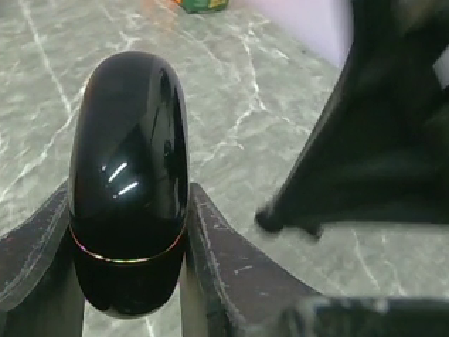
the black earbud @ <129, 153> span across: 2.3cm
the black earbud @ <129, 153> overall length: 5.6cm
